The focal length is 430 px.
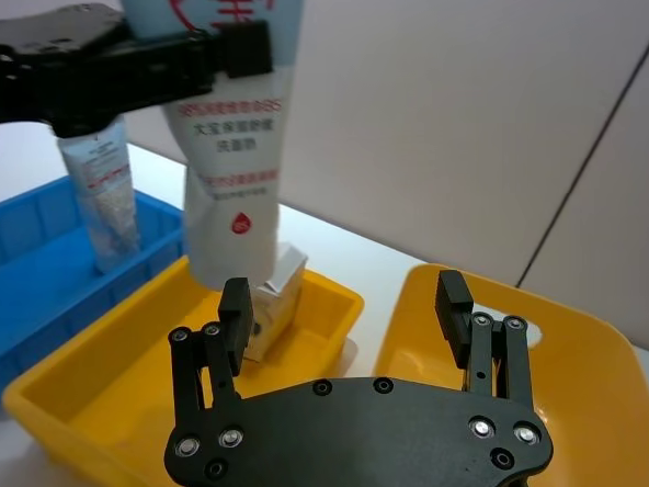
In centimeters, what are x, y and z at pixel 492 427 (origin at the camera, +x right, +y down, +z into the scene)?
(4.0, 4.4, 10.2)

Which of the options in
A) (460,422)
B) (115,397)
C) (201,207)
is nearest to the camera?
(460,422)

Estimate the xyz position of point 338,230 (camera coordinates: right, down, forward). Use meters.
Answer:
(0.021, -0.019, 0.646)

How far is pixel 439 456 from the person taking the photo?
9.6 centimetres

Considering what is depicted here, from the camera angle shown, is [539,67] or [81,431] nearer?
[81,431]

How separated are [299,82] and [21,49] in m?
0.49

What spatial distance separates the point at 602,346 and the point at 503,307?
0.09 metres

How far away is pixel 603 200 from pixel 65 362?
56.4 centimetres

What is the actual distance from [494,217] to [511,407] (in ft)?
1.62

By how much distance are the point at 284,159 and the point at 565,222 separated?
39.3 centimetres

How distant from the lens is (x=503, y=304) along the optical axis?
40.7 cm

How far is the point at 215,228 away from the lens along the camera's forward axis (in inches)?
7.83

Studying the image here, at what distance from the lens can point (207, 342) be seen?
0.502ft

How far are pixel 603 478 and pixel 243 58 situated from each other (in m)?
0.40

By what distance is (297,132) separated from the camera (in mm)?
622

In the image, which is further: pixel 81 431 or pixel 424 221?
pixel 424 221

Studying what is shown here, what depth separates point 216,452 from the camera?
103 mm

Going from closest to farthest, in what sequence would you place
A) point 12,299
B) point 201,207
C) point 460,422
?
point 460,422, point 201,207, point 12,299

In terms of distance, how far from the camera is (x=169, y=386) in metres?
0.39

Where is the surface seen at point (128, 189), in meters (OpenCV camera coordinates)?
(-0.204, -0.057, 0.450)

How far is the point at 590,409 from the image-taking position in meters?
0.39

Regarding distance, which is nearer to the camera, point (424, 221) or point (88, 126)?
point (88, 126)

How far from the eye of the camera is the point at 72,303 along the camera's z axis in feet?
1.18
